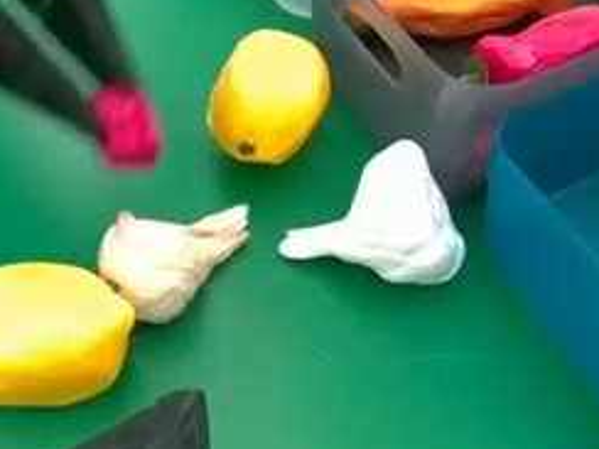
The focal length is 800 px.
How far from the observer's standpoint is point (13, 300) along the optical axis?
0.288 meters

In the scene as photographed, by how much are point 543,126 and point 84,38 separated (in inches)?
7.34

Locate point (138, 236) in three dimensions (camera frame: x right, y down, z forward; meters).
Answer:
(-0.062, 0.005, 0.316)

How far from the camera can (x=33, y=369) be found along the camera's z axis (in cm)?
28.1

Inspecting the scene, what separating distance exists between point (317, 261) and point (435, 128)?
0.255ft

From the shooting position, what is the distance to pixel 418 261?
32.4 cm

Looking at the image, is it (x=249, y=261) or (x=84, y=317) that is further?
(x=249, y=261)

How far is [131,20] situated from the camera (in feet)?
1.469

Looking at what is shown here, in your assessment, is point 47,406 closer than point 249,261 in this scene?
Yes

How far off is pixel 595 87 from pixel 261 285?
0.167 metres

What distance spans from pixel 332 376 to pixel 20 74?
16.2cm

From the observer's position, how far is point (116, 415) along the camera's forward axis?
1.017 feet

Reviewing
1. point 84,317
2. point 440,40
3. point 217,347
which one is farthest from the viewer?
point 440,40

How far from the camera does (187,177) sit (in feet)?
1.258

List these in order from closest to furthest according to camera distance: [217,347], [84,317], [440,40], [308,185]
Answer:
[84,317] < [217,347] < [308,185] < [440,40]

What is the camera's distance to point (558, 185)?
14.93 inches

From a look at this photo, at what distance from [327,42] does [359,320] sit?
0.477 feet

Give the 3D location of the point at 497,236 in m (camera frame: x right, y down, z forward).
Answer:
(0.086, 0.006, 0.339)

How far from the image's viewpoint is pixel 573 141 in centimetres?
35.7

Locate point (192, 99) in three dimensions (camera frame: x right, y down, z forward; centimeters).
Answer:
(-5.3, -6.2, 41.4)

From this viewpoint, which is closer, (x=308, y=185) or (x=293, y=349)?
(x=293, y=349)

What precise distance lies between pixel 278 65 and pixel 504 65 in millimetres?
112

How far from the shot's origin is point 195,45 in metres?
0.439
